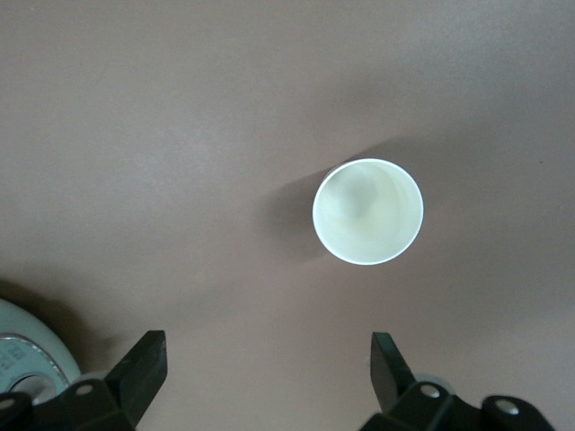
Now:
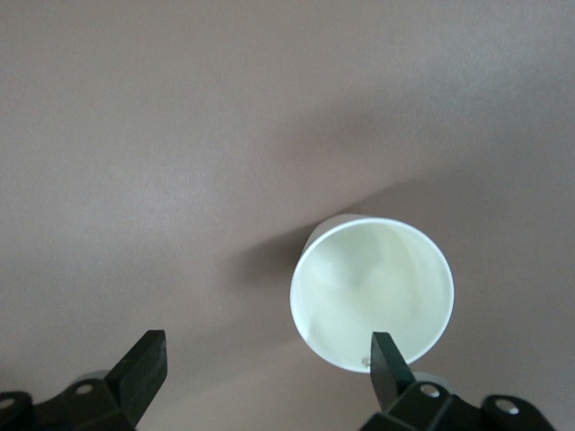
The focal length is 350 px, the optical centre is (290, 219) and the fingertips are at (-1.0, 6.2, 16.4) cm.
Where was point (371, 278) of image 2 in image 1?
[369, 211]
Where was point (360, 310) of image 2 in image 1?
[362, 233]
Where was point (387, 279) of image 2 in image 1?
[381, 211]
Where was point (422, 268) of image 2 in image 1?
[405, 198]
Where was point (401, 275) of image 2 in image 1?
[391, 206]
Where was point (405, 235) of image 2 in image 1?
[393, 173]
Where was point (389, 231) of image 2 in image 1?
[381, 170]
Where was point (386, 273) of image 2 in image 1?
[380, 206]
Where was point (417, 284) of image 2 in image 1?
[401, 210]
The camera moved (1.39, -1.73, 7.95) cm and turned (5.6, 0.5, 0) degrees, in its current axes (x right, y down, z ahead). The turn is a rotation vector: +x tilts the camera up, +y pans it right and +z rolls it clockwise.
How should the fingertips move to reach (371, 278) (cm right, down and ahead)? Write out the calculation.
In image 1: (369, 211)
Lens distortion: small
Corrected for the turn = (369, 211) rotated by (-5.6, -0.5, 0) degrees = (366, 245)
Shift in y = 245 − 278 = -33 px
Pixels from centre = 245 − 219 = 26 px
Depth = (focal length × move down − pixels from centre × move ahead) ÷ shift = (350 × (-1.73) − 26 × 7.95) ÷ (-33) = (-605.5 − 206.7) ÷ (-33) = -812.2 ÷ (-33) = 24.6 cm
Right of the camera = (x − centre x) × depth ÷ focal length = (371 − 290) × 24.6 ÷ 350 = 5.7 cm
Down from the camera = (y − centre y) × depth ÷ focal length = (278 − 219) × 24.6 ÷ 350 = 4.1 cm
Offset = (right, down, depth) − fingertips = (5.7, 4.1, 24.6) − (-1.0, 6.2, 16.4) = (6.7, -2.1, 8.2) cm
Between the fingers? no
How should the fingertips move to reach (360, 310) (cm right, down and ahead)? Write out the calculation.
In image 1: (362, 233)
Lens distortion: small
Corrected for the turn = (362, 233) rotated by (-5.6, -0.5, 0) degrees = (359, 267)
Shift in y = 267 − 310 = -43 px
Pixels from centre = 267 − 219 = 48 px
Depth = (focal length × move down − pixels from centre × move ahead) ÷ shift = (350 × (-1.73) − 48 × 7.95) ÷ (-43) = (-605.5 − 381.6) ÷ (-43) = -987.1 ÷ (-43) = 23.0 cm
Right of the camera = (x − centre x) × depth ÷ focal length = (360 − 290) × 23.0 ÷ 350 = 4.6 cm
Down from the camera = (y − centre y) × depth ÷ focal length = (310 − 219) × 23.0 ÷ 350 = 6.0 cm
Offset = (right, down, depth) − fingertips = (4.6, 6.0, 23.0) − (-1.0, 6.2, 16.4) = (5.6, -0.2, 6.6) cm
Between the fingers? no
